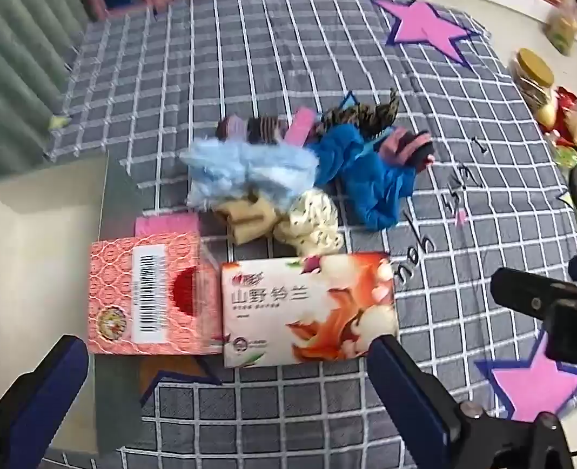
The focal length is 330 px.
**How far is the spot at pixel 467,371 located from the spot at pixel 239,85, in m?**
~0.600m

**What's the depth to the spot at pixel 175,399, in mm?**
~360mm

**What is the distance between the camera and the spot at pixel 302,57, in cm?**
~61.1cm

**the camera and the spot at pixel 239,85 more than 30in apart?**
no

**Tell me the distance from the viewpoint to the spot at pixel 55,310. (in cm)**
~37.4cm

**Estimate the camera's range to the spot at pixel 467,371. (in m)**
~0.374m

